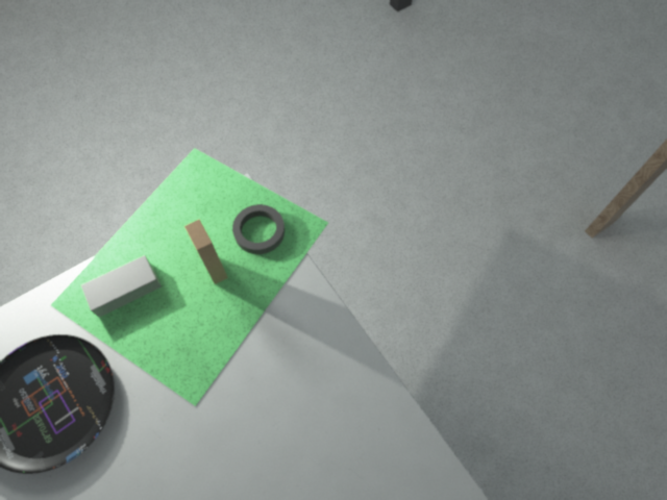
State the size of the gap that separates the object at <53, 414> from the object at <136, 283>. About 4.9 cm.
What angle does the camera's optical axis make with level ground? About 64 deg.
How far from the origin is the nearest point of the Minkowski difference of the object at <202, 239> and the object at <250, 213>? About 5.0 cm.
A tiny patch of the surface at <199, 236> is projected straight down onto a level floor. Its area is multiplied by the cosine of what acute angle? About 0 deg.
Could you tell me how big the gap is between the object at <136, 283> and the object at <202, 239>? About 9.3 cm.
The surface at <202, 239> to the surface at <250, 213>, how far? About 19.8 cm.
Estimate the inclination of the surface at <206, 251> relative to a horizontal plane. About 89 deg.
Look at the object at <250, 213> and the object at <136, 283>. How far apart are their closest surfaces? About 17.3 cm.
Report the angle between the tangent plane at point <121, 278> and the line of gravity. About 90 deg.
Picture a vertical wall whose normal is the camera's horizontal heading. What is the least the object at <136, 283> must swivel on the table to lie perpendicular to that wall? About 60 deg.
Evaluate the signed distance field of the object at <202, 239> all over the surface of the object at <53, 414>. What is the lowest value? About 23.8 cm.
